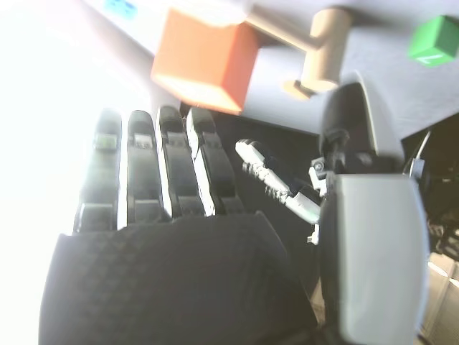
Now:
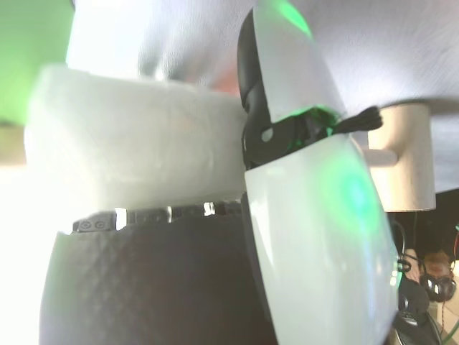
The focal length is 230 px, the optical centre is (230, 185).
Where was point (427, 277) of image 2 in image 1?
hidden
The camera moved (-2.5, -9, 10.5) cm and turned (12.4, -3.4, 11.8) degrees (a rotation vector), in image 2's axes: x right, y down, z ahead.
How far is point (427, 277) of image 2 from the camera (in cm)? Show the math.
Same point in image 1: hidden, so can't triangulate
Depth ≈ 93.5 cm
